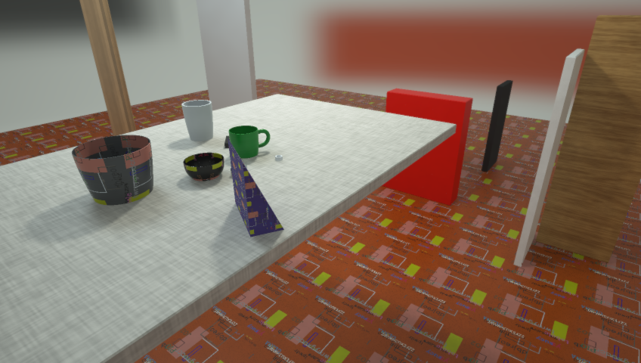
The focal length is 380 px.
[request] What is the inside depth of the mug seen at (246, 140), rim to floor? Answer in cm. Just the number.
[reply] 6.1
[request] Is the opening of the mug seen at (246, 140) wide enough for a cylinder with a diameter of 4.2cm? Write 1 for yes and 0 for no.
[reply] 1
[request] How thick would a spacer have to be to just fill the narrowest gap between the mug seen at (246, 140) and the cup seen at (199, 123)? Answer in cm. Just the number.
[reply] 12.2
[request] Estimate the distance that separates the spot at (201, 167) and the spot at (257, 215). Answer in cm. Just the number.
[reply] 24.4
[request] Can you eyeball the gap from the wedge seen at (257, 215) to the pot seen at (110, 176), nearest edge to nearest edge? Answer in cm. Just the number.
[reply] 17.1
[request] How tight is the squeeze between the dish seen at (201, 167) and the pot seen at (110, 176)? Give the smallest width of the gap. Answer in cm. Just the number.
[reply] 6.0
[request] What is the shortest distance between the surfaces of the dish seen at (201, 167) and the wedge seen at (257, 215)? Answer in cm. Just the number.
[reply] 11.4
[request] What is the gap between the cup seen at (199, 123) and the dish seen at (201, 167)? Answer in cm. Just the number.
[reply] 19.2
